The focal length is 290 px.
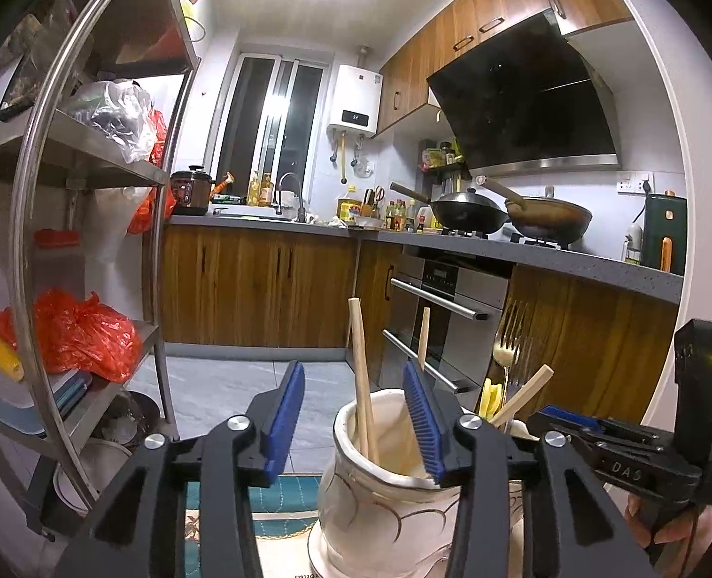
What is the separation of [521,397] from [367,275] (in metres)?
1.37

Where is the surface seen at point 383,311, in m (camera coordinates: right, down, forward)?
(0.122, 0.097, 1.277)

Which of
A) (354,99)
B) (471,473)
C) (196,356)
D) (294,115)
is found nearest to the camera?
(471,473)

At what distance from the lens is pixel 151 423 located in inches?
25.52

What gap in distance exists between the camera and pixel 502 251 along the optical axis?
608 mm

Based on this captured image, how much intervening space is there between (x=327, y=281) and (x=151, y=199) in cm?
100.6

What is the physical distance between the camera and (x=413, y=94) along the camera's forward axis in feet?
4.58

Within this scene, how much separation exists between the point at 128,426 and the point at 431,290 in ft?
3.53

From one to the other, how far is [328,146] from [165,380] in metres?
1.85

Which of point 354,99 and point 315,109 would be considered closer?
point 354,99

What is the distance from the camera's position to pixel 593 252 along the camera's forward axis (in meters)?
0.81

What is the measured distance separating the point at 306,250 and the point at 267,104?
1.36 meters

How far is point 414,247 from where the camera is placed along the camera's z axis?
3.552ft

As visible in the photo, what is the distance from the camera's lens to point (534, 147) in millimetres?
964

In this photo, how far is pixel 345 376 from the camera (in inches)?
60.72

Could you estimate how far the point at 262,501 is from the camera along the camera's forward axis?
194 mm

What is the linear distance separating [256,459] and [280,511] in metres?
0.20

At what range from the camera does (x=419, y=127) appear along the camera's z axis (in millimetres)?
1616

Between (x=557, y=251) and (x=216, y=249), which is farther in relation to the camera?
(x=216, y=249)

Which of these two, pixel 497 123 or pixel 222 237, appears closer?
pixel 497 123

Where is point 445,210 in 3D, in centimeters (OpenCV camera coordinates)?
(37.2, -32.6, 112.9)

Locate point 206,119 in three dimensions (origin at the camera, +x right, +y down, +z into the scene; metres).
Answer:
(-0.997, -1.158, 1.515)

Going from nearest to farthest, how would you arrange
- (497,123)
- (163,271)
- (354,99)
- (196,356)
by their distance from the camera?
1. (497,123)
2. (163,271)
3. (196,356)
4. (354,99)
